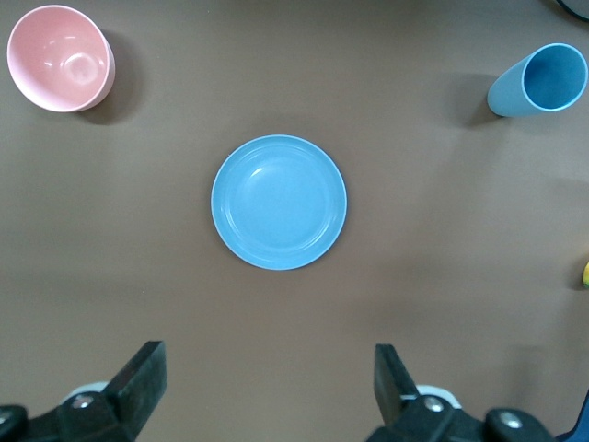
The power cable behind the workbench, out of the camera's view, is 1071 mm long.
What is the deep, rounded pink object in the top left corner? It is a bowl.
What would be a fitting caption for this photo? A robot gripper hovers over a table set with a pink bowl, a blue plate and a blue cup.
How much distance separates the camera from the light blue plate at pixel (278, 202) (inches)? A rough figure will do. 21 inches.
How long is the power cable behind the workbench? 1071 mm
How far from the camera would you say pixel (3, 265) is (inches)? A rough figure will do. 22 inches.
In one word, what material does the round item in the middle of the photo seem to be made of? Plastic
